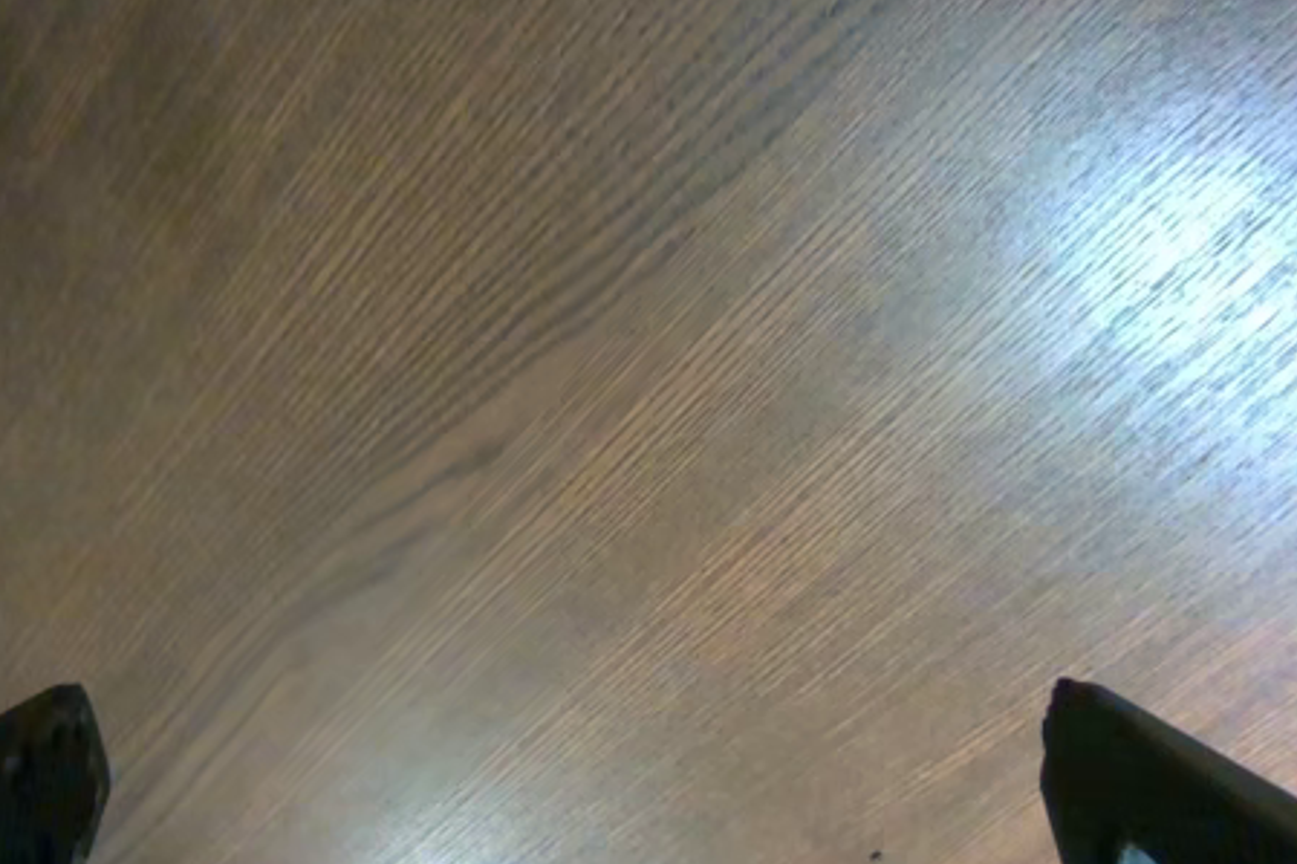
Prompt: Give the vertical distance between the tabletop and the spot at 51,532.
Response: ~0 millimeters.

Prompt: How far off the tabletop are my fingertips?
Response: ~160 millimeters.

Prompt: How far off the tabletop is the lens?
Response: ~233 millimeters.

